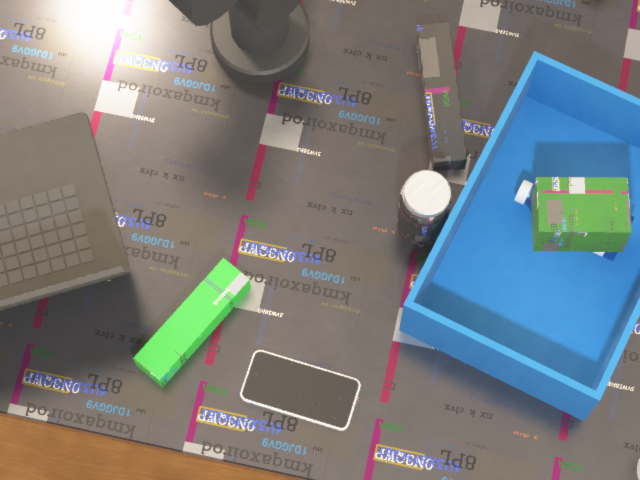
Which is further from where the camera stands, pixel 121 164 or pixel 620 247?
pixel 121 164

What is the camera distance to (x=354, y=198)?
2.025 meters

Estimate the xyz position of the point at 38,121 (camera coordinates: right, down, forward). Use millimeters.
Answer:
(-380, -160, 2062)

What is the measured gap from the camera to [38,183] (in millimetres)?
2021

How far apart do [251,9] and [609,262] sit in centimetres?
57.0

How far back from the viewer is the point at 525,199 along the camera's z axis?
197.7 cm

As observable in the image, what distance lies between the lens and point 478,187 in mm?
2007

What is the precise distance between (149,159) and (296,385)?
0.369 m

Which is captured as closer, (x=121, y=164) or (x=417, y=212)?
(x=417, y=212)

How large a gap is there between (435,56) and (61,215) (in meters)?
0.540

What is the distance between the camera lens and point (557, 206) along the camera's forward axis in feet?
6.168

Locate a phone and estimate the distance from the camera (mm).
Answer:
(300, 390), 1935 mm

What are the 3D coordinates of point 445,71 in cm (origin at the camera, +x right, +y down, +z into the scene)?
(16.8, -22.5, 204.4)

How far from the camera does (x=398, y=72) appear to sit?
2083 mm

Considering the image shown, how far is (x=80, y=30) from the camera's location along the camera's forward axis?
82.86 inches

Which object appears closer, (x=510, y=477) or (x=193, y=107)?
(x=510, y=477)

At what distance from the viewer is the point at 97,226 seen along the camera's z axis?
78.81 inches

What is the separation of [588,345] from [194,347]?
0.504 meters
